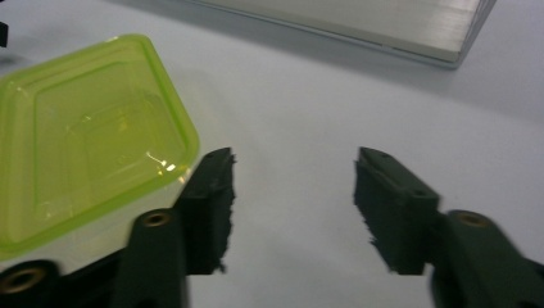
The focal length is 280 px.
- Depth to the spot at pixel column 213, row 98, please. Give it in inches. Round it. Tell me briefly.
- 9 inches from the camera.
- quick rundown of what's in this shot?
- Two black gripper fingers over a pale surface, with a translucent yellow-green plastic lid or container on the left and part of a silvery-white flat object with a raised rim at the top.
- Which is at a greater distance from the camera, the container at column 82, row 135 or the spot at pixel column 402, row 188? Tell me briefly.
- The container at column 82, row 135 is deeper.
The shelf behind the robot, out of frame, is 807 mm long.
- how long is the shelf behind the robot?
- 807 mm
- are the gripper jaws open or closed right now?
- open, with a gap between them
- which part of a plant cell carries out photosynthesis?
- the chloroplast
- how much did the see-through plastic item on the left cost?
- Can't tell its price from a photo.
